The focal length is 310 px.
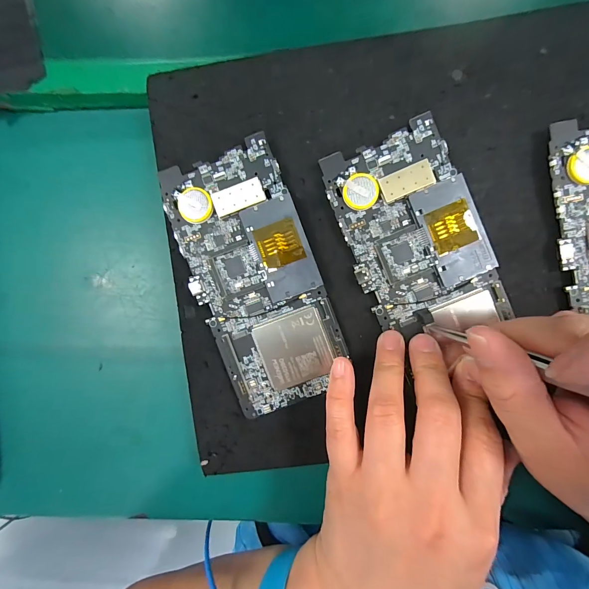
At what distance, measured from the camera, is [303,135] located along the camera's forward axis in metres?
0.189

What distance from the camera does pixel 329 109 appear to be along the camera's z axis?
18.8 centimetres

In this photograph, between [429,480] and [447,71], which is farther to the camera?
[447,71]

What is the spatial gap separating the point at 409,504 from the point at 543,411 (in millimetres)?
67

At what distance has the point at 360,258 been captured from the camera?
18.6cm

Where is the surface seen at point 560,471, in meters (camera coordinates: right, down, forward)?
(0.108, 0.072, 0.127)

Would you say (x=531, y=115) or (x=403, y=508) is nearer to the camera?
(x=403, y=508)

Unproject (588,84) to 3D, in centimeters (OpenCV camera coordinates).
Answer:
(17.0, -12.1, 18.1)

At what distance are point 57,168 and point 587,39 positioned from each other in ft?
1.238

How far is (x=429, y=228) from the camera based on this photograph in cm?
17.9

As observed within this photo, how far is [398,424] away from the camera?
149mm

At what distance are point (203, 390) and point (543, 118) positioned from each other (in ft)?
0.857

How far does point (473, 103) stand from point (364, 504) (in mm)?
226

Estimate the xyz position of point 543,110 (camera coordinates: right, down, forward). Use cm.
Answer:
(14.5, -10.8, 18.3)

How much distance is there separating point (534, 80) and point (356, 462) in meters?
0.236

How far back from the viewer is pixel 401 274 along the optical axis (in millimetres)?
185

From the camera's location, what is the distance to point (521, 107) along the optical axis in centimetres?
18.4

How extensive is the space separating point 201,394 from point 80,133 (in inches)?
9.97

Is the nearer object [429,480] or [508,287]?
[429,480]

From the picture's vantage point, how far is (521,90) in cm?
18.3

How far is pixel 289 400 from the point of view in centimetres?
19.1
